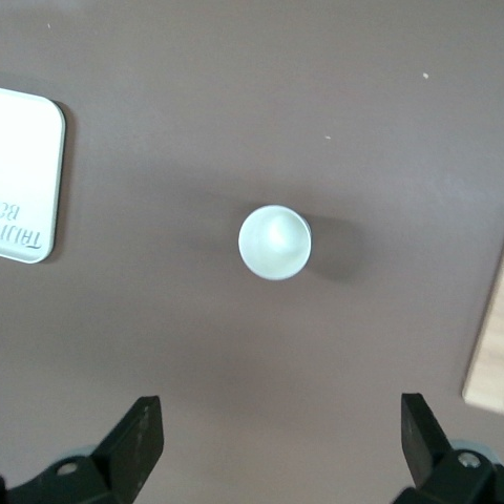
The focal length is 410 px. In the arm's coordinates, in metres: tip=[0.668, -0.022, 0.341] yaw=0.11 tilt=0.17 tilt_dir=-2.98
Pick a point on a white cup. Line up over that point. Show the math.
White cup: pixel (274, 238)
Where the gripper would land: (343, 268)
Gap right in the image ≈ -0.074 m
Gap up in the image ≈ 0.040 m
Image right, in the arm's axes = (cos(yaw), sin(yaw)) = (cos(0.11), sin(0.11)) = (0.994, 0.110)
Image up, in the arm's axes = (-sin(yaw), cos(yaw)) = (-0.110, 0.994)
Move = gap right × image right + gap up × image up = -0.074 × (0.994, 0.110) + 0.040 × (-0.110, 0.994) = (-0.078, 0.032) m
Goal = tip + move = (0.668, -0.022) + (-0.078, 0.032) = (0.590, 0.010) m
Distance to move = √((-0.078)² + 0.032²) = 0.084 m
Lined up to begin with (within 0.02 m)? 0.084 ≥ 0.02, so no
